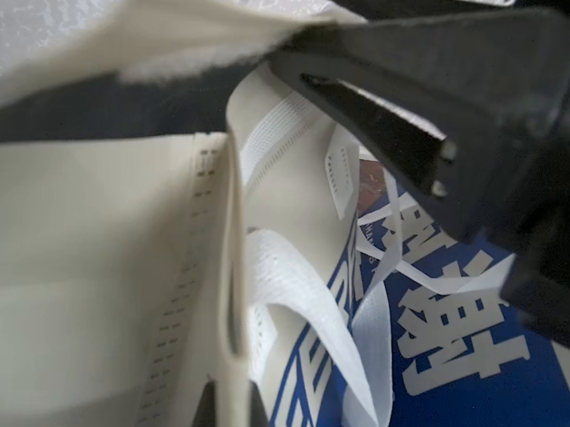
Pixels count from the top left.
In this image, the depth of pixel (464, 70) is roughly 7.5 centimeters.
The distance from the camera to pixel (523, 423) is 18.2 centimeters.
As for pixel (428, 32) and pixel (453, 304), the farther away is pixel (453, 304).
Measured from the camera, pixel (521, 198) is 8.2 centimeters away.
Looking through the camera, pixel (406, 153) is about 11.7 centimeters away.
